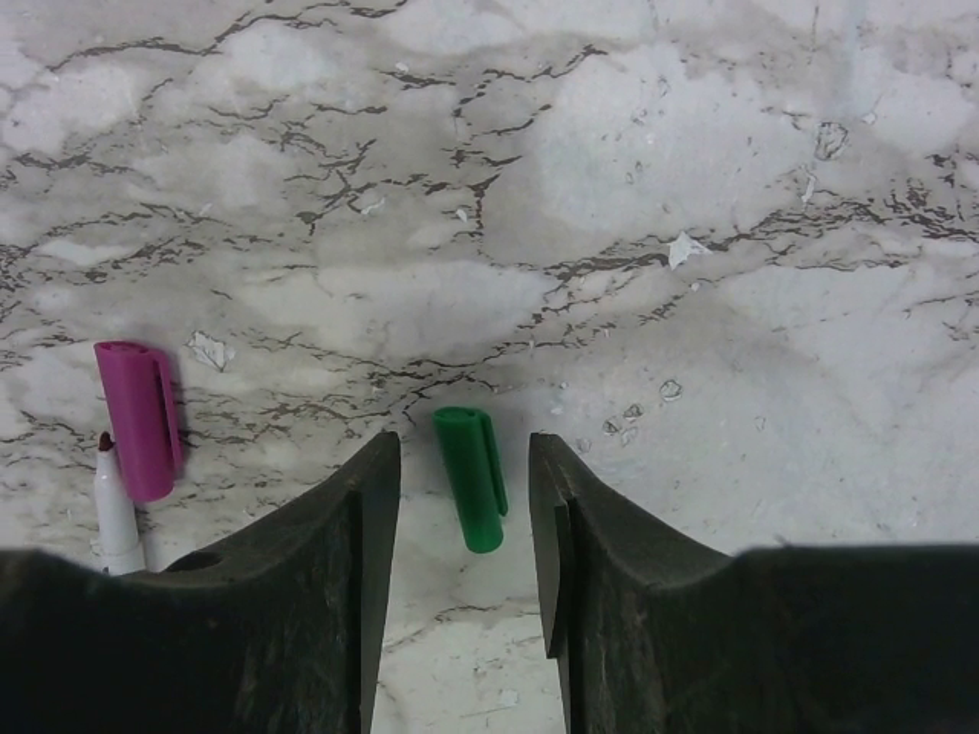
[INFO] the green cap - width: 14 mm.
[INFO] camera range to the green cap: 153 mm.
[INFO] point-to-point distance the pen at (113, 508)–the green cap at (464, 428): 95 mm.
